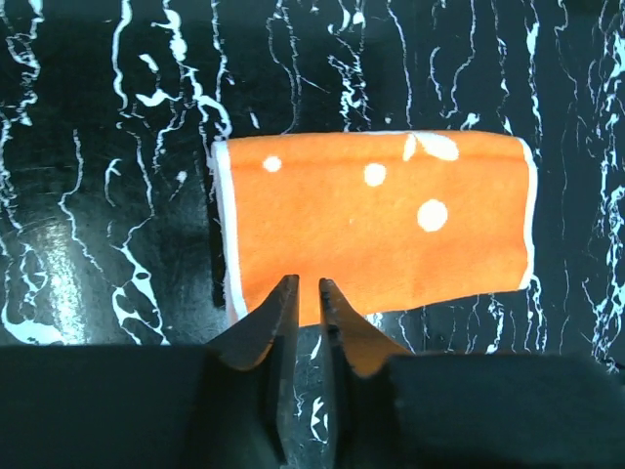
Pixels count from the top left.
Prompt: Before I do anything, I need to know how wide the orange towel is. [inches]
Response: 5.0

